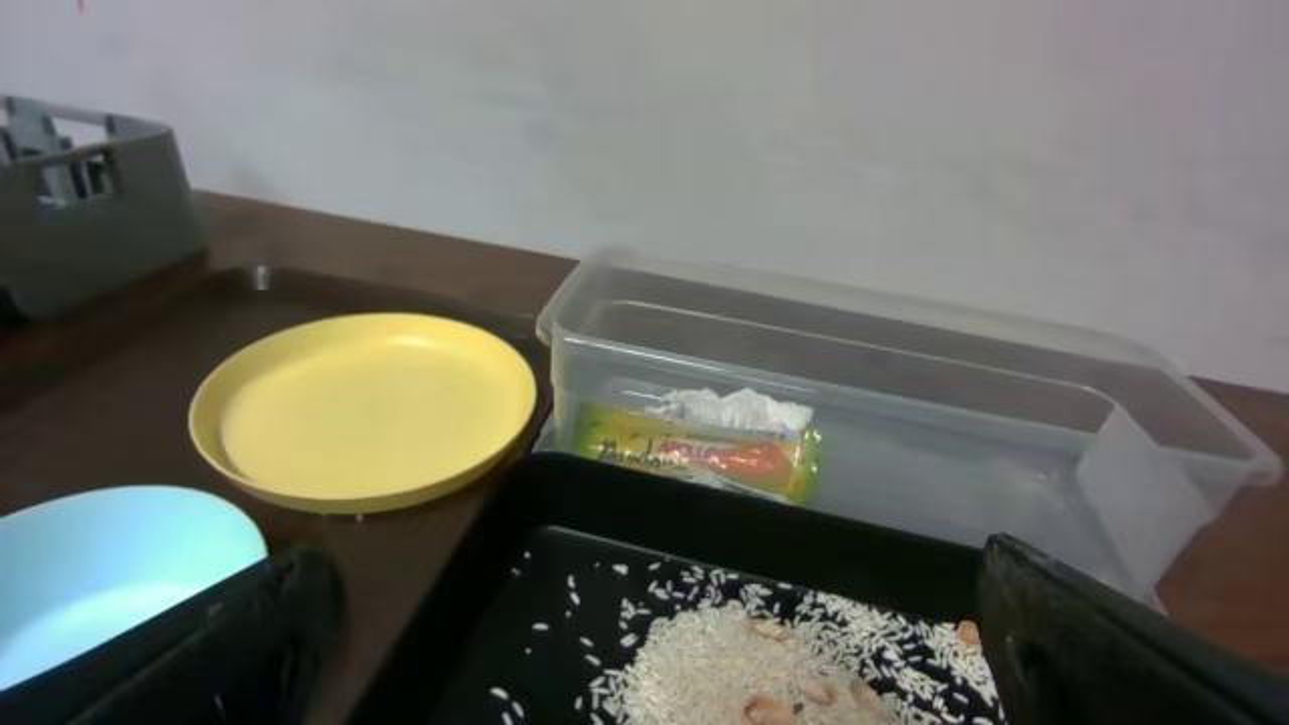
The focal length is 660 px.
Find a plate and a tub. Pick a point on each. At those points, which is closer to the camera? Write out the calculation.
Plate: at (353, 411), depth ~ 38.5 cm
Tub: at (907, 405), depth ~ 29.2 cm
Comparison: 29.2 < 38.5
Answer: tub
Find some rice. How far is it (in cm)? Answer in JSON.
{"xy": [746, 655], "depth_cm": 27.3}
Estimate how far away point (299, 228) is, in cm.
63.1
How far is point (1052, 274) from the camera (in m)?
0.547
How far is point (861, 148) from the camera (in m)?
0.534
